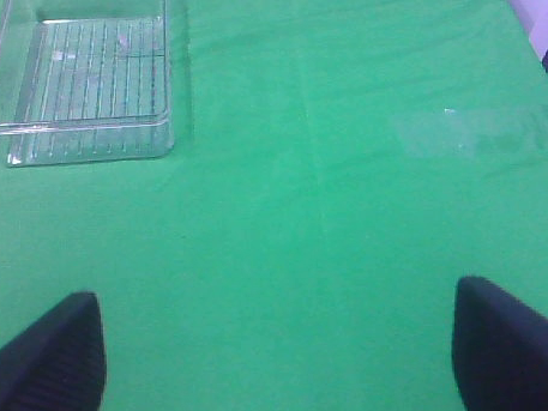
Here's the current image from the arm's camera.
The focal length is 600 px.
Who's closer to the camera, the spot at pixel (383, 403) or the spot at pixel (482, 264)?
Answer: the spot at pixel (383, 403)
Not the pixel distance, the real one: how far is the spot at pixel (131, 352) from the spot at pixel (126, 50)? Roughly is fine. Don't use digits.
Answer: two hundred seventy-eight millimetres
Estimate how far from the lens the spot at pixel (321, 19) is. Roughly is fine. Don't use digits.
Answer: five hundred fifty-eight millimetres
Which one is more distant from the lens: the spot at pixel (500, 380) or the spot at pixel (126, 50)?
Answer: the spot at pixel (126, 50)
